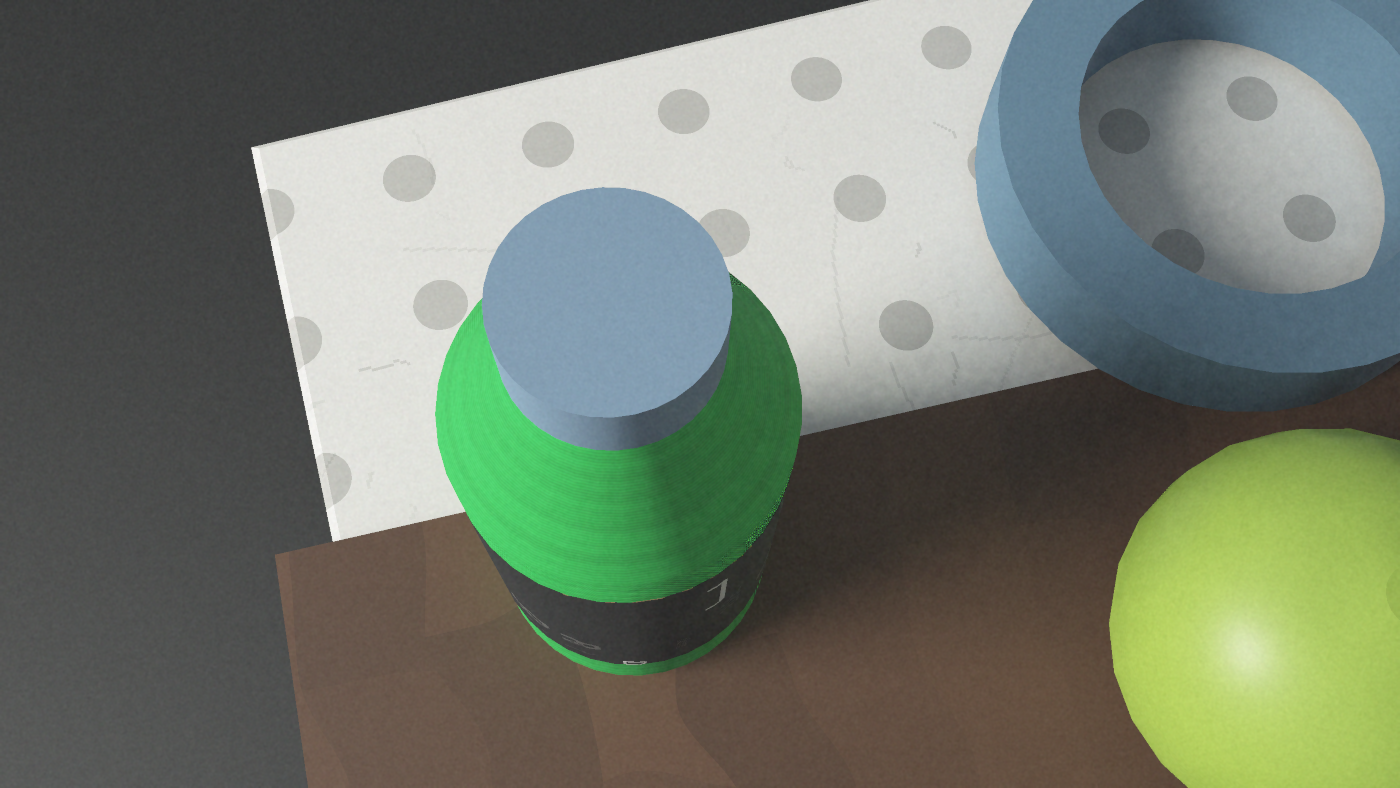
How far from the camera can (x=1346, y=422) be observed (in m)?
0.298

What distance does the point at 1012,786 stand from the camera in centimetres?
27.1

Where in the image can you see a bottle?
(620, 429)

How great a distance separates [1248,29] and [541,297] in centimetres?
22.6

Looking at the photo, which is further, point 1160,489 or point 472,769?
point 1160,489

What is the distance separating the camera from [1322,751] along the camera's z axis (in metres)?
0.218

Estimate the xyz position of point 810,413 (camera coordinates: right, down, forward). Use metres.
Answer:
(0.024, 0.004, 0.299)

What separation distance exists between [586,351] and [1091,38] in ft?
0.598

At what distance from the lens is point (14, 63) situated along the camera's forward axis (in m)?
1.016

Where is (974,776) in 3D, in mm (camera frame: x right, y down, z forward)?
(54, 75, 272)

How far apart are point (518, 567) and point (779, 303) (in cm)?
12.2

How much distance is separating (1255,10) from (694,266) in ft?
0.682

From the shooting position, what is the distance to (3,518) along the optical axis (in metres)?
0.903

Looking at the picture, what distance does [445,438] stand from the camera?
0.650 ft

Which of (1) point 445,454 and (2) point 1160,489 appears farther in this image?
(2) point 1160,489

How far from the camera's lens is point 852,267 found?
0.311 meters

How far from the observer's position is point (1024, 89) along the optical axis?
11.65 inches

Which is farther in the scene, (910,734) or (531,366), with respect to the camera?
(910,734)
